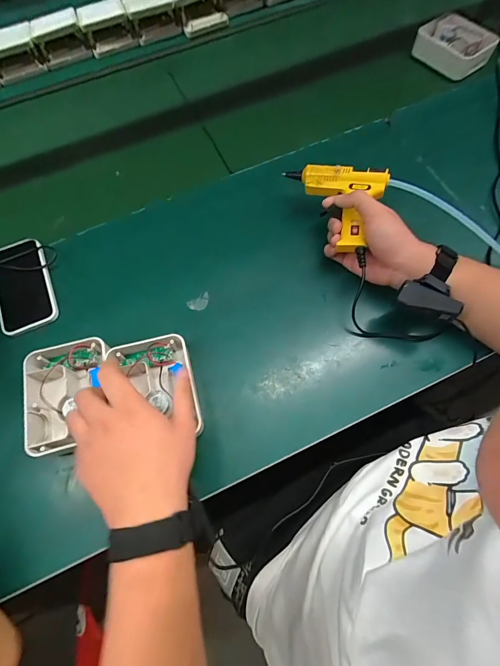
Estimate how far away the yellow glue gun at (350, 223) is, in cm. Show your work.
Endpoints: (283, 175), (390, 175)
Physical size ≈ 14.5 cm
Apparent size = 390 − 283 = 107 px
Focal length ≈ 330 px
Distance = focal length × physical size ÷ apparent size = 330 × 14.5 ÷ 107 = 44.7 cm
